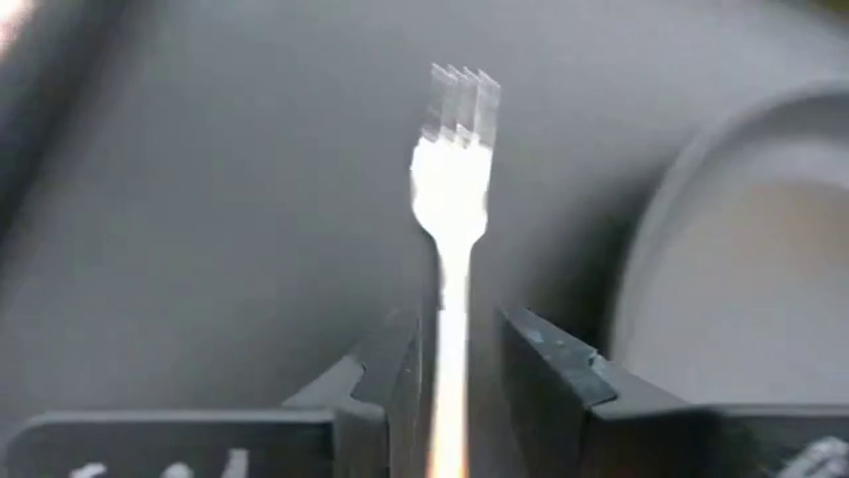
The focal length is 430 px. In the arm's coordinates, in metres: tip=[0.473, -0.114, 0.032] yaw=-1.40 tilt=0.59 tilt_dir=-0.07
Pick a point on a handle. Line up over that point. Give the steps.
Handle: pixel (449, 385)
Going straight down, the gripper lands at: (434, 319)
Gap right in the picture ≈ 0.004 m
Gap up in the picture ≈ -0.022 m
Picture right, in the arm's axes = (cos(yaw), sin(yaw)) = (cos(-1.40), sin(-1.40)) = (0.170, -0.985)
Picture up, in the arm's axes = (-sin(yaw), cos(yaw)) = (0.985, 0.170)
Move = gap right × picture right + gap up × picture up = 0.004 × (0.170, -0.985) + (-0.022) × (0.985, 0.170) = (-0.021, -0.008) m
New position = tip + move = (0.473, -0.114) + (-0.021, -0.008) = (0.452, -0.122) m
Distance to move = √((-0.021)² + (-0.008)²) = 0.022 m
Lined up already (within 0.02 m)? 0.022 ≥ 0.02, so no
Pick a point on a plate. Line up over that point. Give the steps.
Plate: pixel (743, 266)
Going straight down, the gripper lands at: (434, 319)
Gap right in the picture ≈ 0.134 m
Gap up in the picture ≈ 0.024 m
Picture right, in the arm's axes = (cos(yaw), sin(yaw)) = (cos(-1.40), sin(-1.40)) = (0.170, -0.985)
Picture up, in the arm's axes = (-sin(yaw), cos(yaw)) = (0.985, 0.170)
Move = gap right × picture right + gap up × picture up = 0.134 × (0.170, -0.985) + 0.024 × (0.985, 0.170) = (0.046, -0.128) m
New position = tip + move = (0.473, -0.114) + (0.046, -0.128) = (0.519, -0.242) m
Distance to move = √(0.046² + (-0.128)²) = 0.136 m
Lined up already (within 0.02 m)? 0.136 ≥ 0.02, so no
